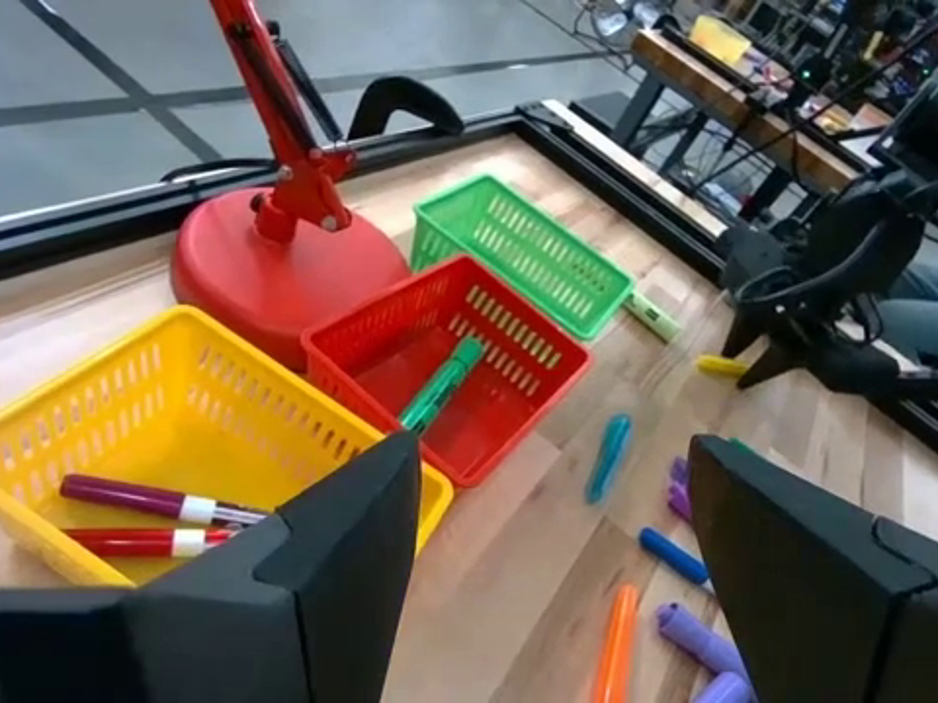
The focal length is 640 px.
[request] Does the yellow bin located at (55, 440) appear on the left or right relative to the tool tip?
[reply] To bring the tool in line with the yellow bin located at (55, 440), nudge it left.
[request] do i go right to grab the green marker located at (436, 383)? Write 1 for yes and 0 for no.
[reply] 0
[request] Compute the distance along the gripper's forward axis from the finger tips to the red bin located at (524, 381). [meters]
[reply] Counting only the direction the gripper points, the red bin located at (524, 381) is ahead of the jaw tips by 0.297 m.
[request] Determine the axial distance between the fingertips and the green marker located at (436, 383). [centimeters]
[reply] The along-axis distance from the fingertips to the green marker located at (436, 383) works out to 25.7 cm.
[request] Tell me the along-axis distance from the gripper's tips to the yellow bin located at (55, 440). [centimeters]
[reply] The axial distance from the jaws to the yellow bin located at (55, 440) is 12.4 cm.
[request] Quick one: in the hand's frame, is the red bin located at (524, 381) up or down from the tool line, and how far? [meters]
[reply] The up/down move of the end effector in its own frame that lines it up with the red bin located at (524, 381) is 0.105 m down.
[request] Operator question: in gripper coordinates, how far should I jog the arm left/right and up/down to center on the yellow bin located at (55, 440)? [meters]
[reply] The in-plane displacement from the gripper axis to the yellow bin located at (55, 440) amounts to 0.190 m to the left and 0.060 m down.
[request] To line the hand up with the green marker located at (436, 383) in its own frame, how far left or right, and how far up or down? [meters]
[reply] To center the green marker located at (436, 383) on the tool axis, the gripper moves 0.054 m to the left and 0.090 m down.
